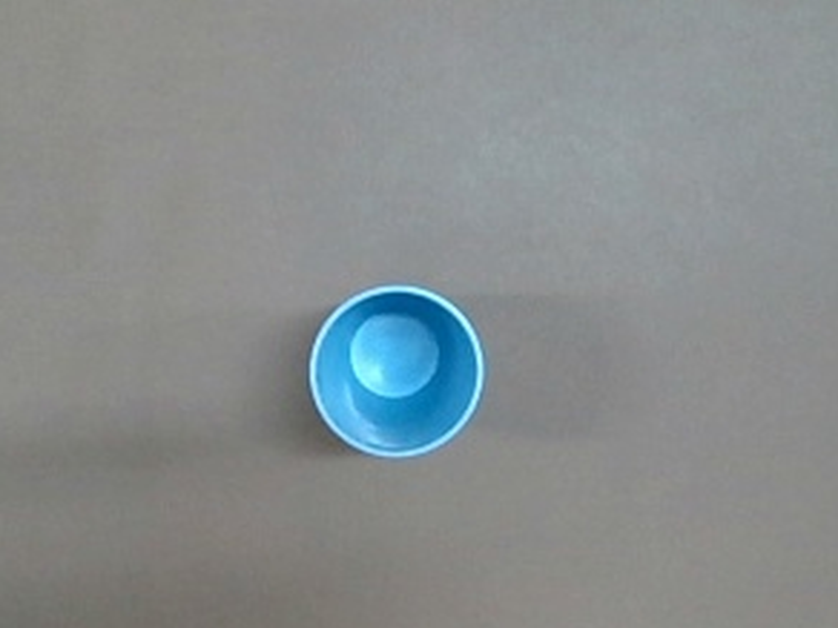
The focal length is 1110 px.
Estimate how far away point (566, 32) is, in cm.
57.6
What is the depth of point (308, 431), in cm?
61.8
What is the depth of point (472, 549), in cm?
62.8
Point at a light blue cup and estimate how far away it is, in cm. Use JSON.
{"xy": [397, 357], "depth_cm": 60.0}
